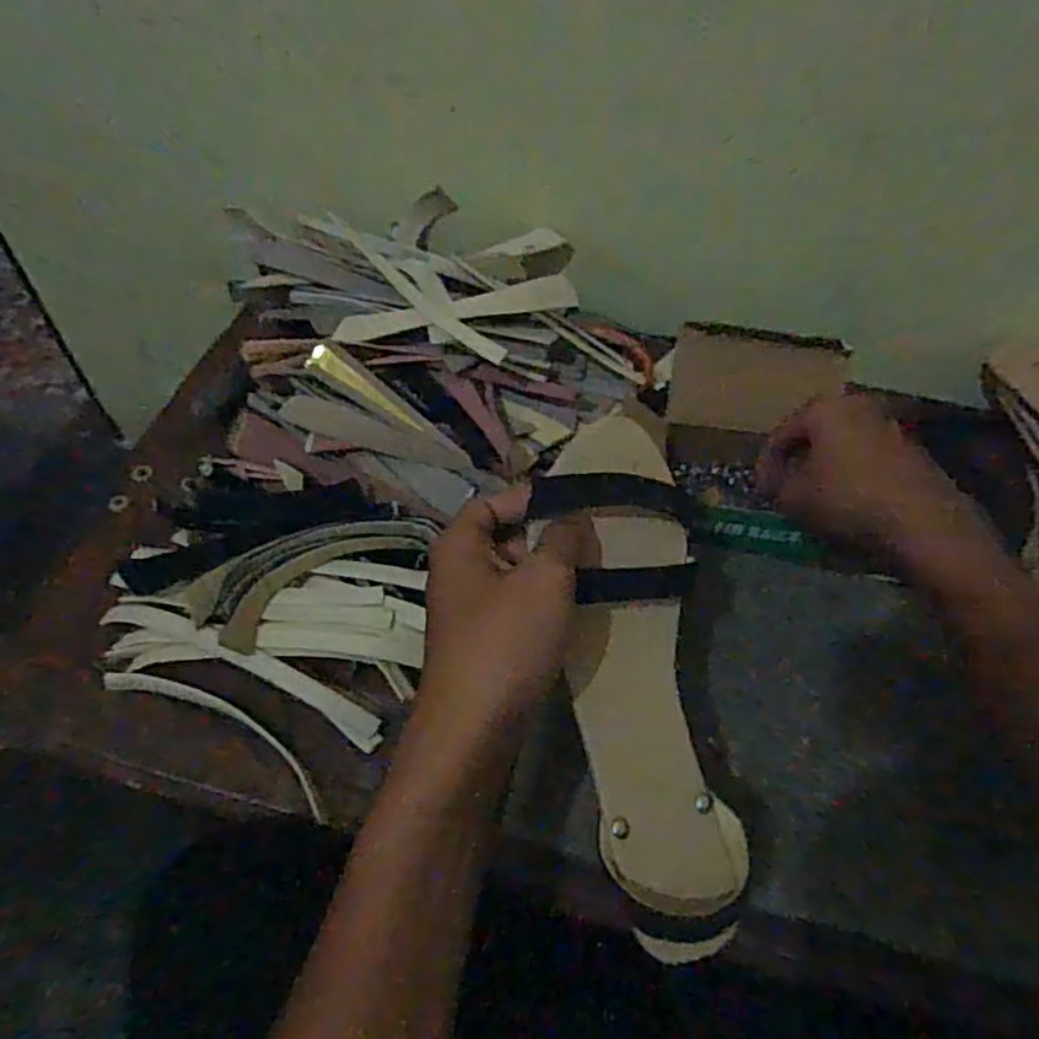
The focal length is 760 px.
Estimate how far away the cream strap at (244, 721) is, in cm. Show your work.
Endpoints: (103, 676), (326, 817)
Physical size ≈ 15.2 cm
Apparent size = √((326 − 103)² + (817 − 676)²) = 264 px
Distance from the camera = focal length × physical size ÷ apparent size = 760 × 15.2 ÷ 264 = 43.8 cm
